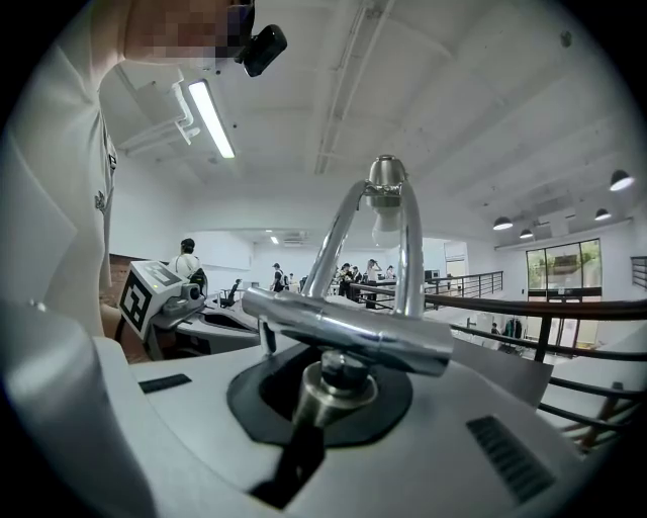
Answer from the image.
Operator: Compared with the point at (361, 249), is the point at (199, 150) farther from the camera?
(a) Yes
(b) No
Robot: (b)
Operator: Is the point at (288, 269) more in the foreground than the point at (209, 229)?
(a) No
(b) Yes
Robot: (a)
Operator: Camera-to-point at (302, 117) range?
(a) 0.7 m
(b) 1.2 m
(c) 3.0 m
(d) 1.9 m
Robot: (d)
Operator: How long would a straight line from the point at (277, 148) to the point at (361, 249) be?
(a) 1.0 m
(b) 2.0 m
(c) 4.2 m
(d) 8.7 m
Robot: (c)
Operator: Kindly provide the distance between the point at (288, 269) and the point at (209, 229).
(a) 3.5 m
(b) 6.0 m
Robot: (a)
